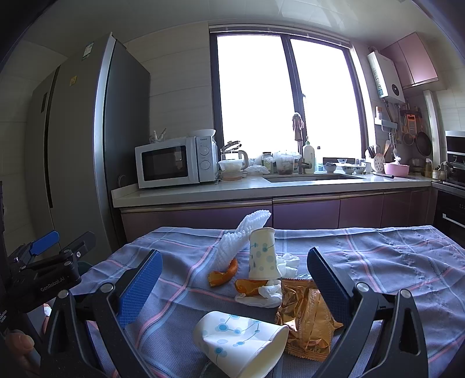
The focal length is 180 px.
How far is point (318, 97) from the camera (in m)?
1.26
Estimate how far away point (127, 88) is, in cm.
79.7
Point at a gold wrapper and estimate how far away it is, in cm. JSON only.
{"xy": [305, 317], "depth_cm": 15.8}
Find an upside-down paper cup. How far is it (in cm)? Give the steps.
Location: (263, 254)
Edge pixels: (263, 227), (265, 280)
Size in the image = √((265 - 263)² + (280 - 227)²) = 53 px
True size ≈ 7.9 cm
Depth = focal length · true size / size in the image = 180 · 7.9 / 53 = 26.8 cm
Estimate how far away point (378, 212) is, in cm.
74.5
